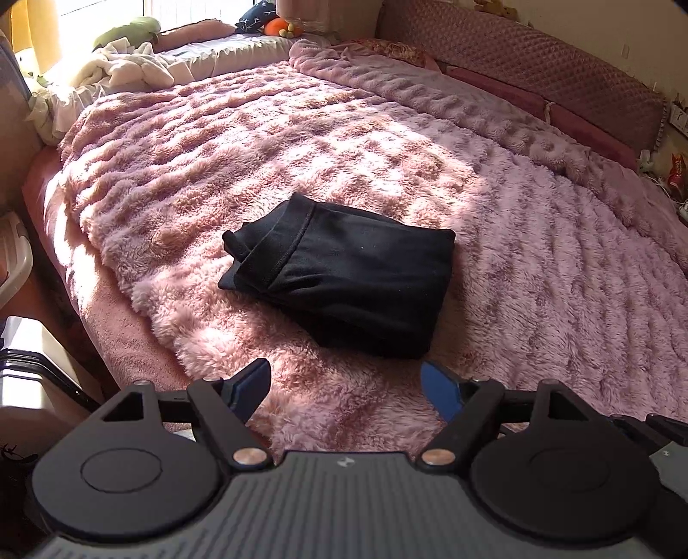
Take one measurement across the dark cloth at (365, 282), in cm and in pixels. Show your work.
True size ≈ 23.5 cm
Opposite edges: (226, 250), (442, 301)
Size in the image = √((442 - 226)² + (301 - 250)²) = 222 px
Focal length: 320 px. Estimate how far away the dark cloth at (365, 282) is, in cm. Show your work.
Distance from the camera = focal length × true size / size in the image = 320 × 23.5 / 222 = 33.9 cm
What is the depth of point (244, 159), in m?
0.535
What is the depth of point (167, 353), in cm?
31.9
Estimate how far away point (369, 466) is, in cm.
5.8
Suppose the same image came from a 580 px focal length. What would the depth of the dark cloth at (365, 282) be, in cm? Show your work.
Distance from the camera = focal length × true size / size in the image = 580 × 23.5 / 222 = 61.4 cm
